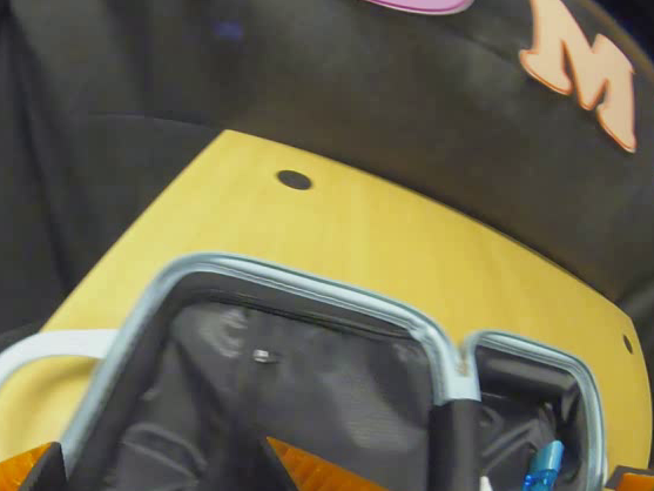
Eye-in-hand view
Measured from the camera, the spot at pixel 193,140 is 60.8 cm away.
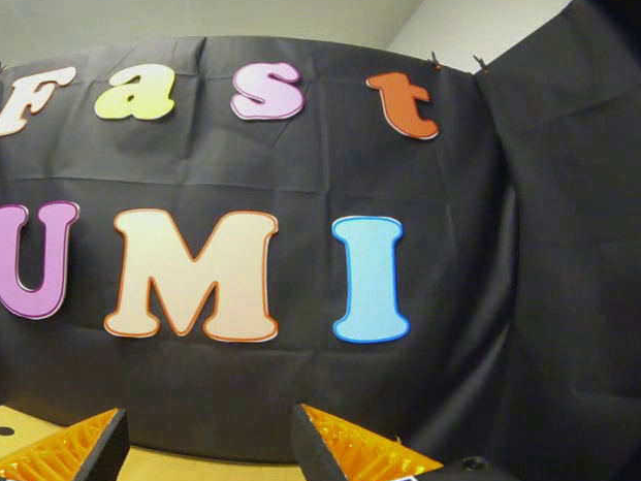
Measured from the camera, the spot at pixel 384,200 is 80.1 cm away.
